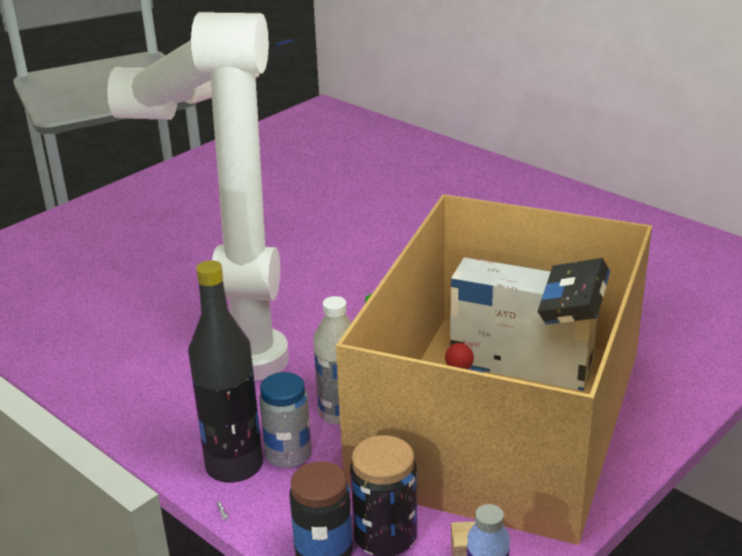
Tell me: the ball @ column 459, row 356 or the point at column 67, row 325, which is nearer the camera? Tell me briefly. The ball @ column 459, row 356, by the look of it.
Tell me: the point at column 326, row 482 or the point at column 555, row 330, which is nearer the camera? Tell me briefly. The point at column 326, row 482, by the look of it.
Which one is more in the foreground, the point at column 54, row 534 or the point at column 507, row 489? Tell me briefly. The point at column 54, row 534 sits closer.
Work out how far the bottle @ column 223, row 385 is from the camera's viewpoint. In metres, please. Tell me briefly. It's about 1.30 meters away.
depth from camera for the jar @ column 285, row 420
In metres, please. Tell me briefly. I'd estimate 1.35 meters.
